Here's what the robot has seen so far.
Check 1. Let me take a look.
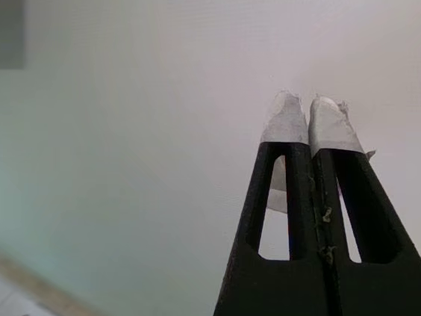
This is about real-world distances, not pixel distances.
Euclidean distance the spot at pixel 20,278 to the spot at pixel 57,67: 32.8 centimetres
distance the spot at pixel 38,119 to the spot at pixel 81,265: 16.7 centimetres
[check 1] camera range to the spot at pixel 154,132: 28.3 centimetres
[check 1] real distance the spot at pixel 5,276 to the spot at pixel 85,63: 36.7 centimetres
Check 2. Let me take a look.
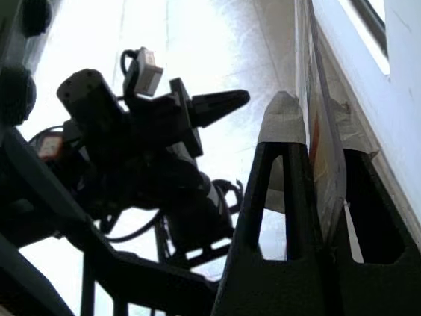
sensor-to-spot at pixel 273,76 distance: 266.6 centimetres
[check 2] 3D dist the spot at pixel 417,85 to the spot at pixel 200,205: 70.8 centimetres
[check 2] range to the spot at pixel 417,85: 110.1 centimetres
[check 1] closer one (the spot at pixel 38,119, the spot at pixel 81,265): the spot at pixel 38,119
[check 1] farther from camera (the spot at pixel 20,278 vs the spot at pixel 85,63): the spot at pixel 20,278
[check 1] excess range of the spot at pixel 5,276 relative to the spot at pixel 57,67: 26.4 centimetres
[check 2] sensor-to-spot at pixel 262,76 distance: 271.0 centimetres
